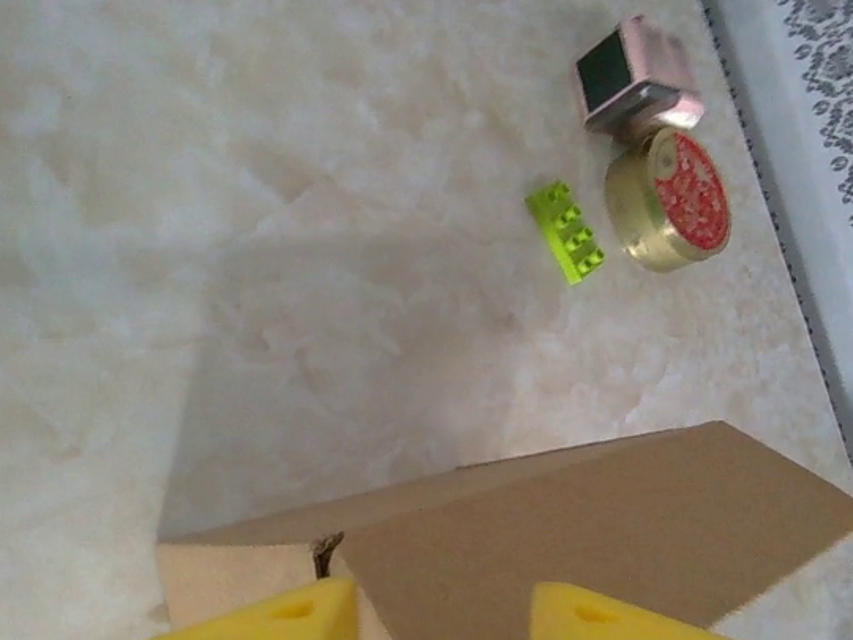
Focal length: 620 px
Query: Is the round tin at x=672, y=196 located at a straight-line distance greater than 60 centimeters from the gripper's fingertips?
A) Yes
B) No
Result: B
Query: are your jaws left of the green brick at x=564, y=233?
A) No
B) Yes
Result: B
